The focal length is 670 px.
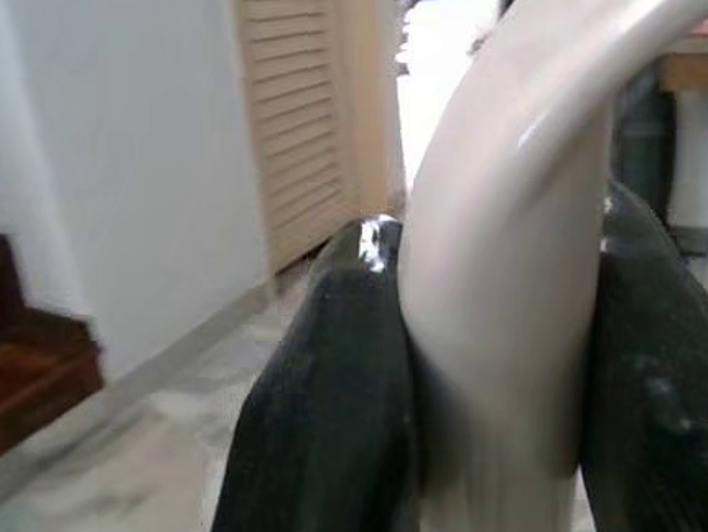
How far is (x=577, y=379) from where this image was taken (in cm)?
6.8

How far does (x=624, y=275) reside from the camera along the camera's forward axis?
6.4 cm

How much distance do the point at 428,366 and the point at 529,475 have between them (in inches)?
0.75

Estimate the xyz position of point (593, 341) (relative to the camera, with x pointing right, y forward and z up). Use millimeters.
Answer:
(24, 66, -8)

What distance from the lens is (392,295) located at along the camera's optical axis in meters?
0.07

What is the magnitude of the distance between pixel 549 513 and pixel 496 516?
0.035 ft

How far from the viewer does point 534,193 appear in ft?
0.19

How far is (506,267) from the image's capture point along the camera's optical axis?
0.190ft

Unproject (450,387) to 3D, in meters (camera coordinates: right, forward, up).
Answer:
(0.010, 0.068, -0.012)

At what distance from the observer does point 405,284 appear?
2.66 inches

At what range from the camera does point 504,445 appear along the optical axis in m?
0.07

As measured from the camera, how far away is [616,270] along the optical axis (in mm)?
65

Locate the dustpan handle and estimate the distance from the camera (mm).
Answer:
[504,295], 60 mm
